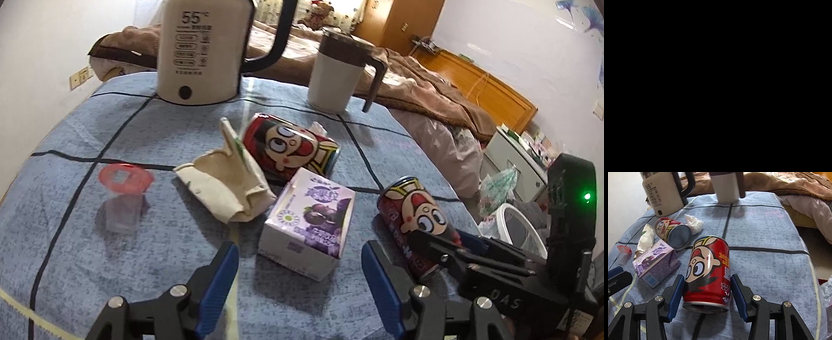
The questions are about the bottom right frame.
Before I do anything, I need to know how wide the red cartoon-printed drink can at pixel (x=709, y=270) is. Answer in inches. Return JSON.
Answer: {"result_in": 1.8}
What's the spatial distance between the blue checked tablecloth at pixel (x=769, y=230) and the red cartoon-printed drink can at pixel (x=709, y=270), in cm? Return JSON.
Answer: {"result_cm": 15.5}
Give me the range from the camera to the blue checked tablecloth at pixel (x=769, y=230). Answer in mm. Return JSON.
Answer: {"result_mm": 184}
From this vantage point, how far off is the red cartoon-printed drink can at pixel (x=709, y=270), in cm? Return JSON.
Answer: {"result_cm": 10.3}
